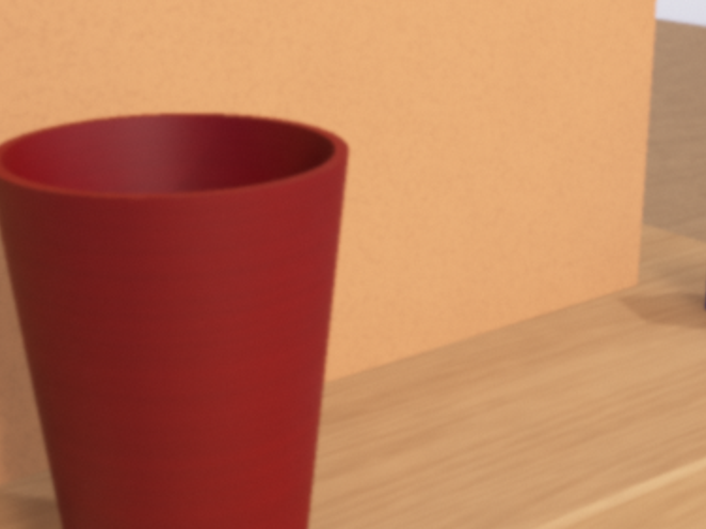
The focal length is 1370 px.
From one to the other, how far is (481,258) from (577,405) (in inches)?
2.87

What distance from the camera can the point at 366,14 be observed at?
420mm

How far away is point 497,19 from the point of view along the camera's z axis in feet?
1.494

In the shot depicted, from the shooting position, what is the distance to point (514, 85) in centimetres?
46.8

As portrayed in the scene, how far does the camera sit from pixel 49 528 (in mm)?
356

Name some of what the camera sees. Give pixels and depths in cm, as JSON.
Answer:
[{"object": "cup", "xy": [176, 354], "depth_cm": 27.5}]

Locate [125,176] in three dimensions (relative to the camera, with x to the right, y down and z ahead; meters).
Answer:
(-0.055, -0.021, 0.332)

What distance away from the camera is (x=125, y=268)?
0.268 metres

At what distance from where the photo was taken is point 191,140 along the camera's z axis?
33.4 centimetres

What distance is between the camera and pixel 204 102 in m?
0.391

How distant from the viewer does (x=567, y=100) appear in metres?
0.487

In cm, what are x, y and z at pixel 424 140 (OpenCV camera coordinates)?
(2.3, -4.1, 44.8)
